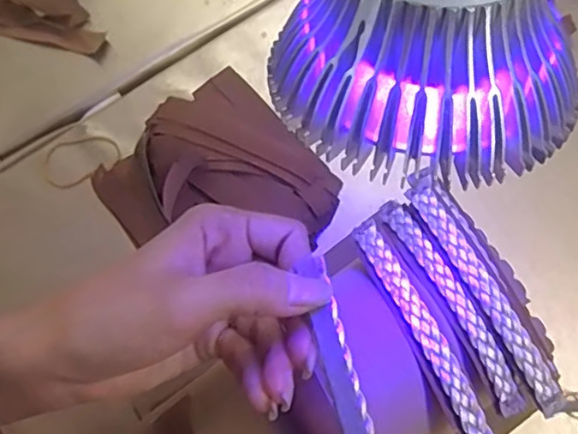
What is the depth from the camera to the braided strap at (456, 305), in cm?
30.8
